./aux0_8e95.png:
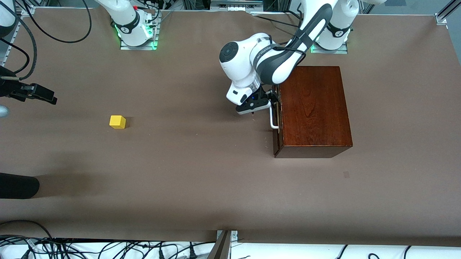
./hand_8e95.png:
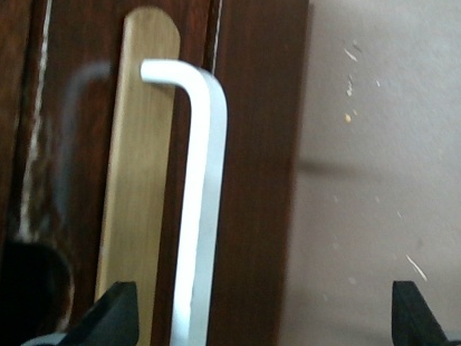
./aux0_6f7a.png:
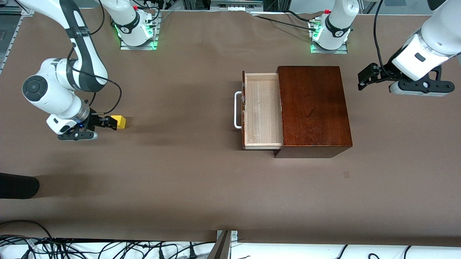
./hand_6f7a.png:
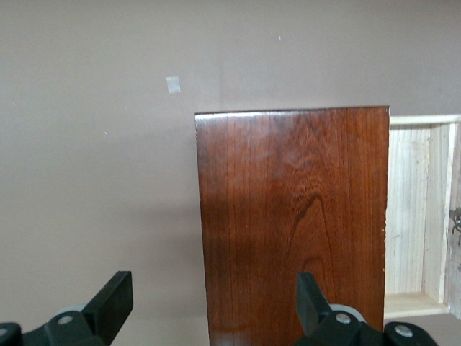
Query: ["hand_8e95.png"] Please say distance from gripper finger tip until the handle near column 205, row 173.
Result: That's about 5.7 cm.
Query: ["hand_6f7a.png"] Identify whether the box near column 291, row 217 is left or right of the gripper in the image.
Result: Looks like right.
